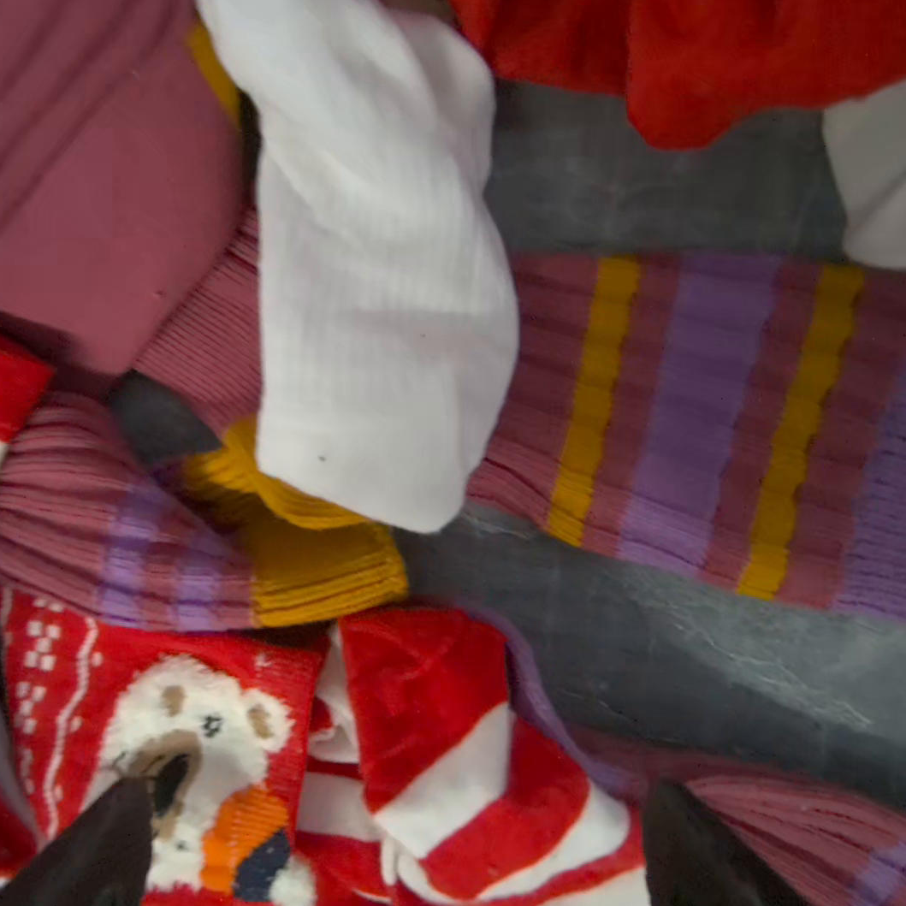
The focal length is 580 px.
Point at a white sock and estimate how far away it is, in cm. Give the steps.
Position in the image: (388, 299)
Endpoints: (260, 268), (499, 237)
Apparent size = sqrt((499 - 260)^2 + (268 - 237)^2) = 241 px
Real size: about 5.6 cm
Depth = focal length * real size / apparent size = 580 * 5.6 / 241 = 13.5 cm
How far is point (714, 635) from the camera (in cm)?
16.0
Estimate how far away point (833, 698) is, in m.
0.157
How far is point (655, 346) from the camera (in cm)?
14.9
